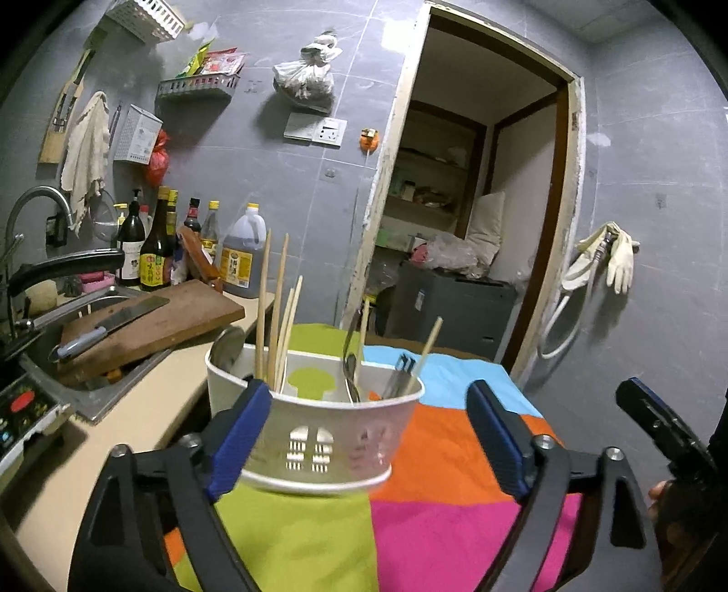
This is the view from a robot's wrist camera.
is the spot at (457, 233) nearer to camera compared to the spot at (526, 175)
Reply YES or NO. NO
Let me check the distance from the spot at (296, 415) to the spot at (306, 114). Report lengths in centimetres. approx. 79.6 cm
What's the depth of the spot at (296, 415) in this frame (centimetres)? approx. 18.9 cm
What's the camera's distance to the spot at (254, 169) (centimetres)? approx. 69.6 cm
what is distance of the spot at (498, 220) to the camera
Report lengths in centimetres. approx. 153.4 cm
